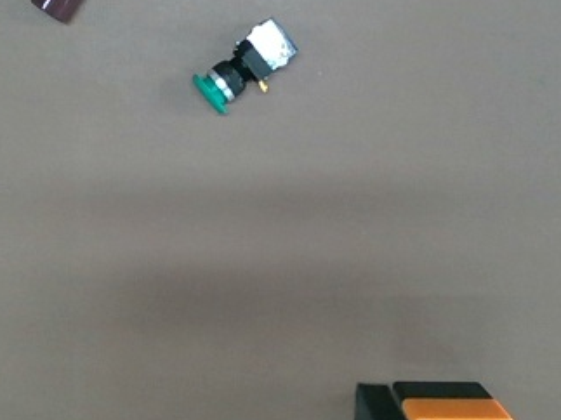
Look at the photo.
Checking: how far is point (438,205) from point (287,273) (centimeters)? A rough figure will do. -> 14 centimeters
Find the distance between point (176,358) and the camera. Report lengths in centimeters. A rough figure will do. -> 57 centimeters
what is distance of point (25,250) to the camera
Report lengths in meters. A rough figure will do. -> 0.54 meters
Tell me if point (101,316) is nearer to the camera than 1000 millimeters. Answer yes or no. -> yes
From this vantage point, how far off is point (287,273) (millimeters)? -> 568 millimeters
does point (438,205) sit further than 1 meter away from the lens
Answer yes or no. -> no
